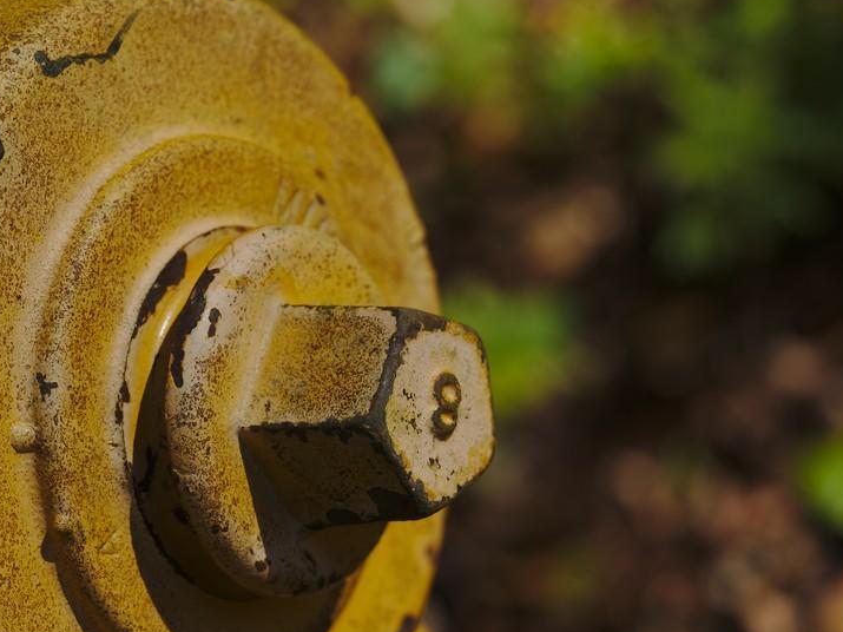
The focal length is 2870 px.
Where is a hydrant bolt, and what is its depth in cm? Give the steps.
Pixel: (315, 413)
Edges: (297, 593), (324, 234)
Size in pixels = sqrt((324 - 297)^2 + (593 - 234)^2) = 360 px
Real size: about 5.5 cm
Depth = focal length * real size / size in pixels = 2870 * 5.5 / 360 = 43.8 cm
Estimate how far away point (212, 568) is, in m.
0.444
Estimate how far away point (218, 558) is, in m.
0.439
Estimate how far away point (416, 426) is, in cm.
43.3
